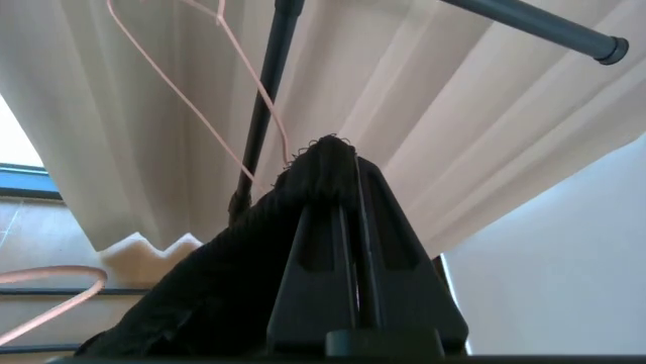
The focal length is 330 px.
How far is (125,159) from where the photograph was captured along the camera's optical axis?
2.508ft

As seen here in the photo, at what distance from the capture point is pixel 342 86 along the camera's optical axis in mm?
613

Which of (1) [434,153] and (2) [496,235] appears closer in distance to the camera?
(1) [434,153]

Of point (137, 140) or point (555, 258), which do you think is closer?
point (137, 140)

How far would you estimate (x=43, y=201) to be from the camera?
1.16m

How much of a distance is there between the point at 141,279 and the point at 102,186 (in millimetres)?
414

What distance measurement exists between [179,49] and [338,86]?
296 millimetres

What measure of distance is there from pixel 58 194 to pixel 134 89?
2.699 feet

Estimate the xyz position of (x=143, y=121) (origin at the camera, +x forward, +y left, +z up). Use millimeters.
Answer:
(676, 355, 119)

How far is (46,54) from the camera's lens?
1.837ft

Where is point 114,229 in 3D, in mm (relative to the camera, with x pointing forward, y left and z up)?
(1049, 647, -160)

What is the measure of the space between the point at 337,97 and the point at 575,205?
35.19 inches

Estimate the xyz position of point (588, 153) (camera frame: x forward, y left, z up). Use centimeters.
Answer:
(88.6, -76.0, 7.2)

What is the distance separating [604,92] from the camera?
0.68 m

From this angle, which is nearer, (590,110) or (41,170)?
(590,110)

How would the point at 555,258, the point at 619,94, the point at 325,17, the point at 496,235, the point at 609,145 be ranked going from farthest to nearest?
the point at 496,235
the point at 555,258
the point at 609,145
the point at 619,94
the point at 325,17

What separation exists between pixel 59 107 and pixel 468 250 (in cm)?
144.2

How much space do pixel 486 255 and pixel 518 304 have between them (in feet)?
0.71

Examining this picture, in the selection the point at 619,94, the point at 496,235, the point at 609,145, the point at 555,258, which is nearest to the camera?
the point at 619,94

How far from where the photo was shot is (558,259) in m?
1.02

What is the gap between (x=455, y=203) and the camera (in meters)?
1.06

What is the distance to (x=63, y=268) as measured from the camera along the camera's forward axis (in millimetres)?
1054

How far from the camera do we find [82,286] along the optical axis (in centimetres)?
105.3
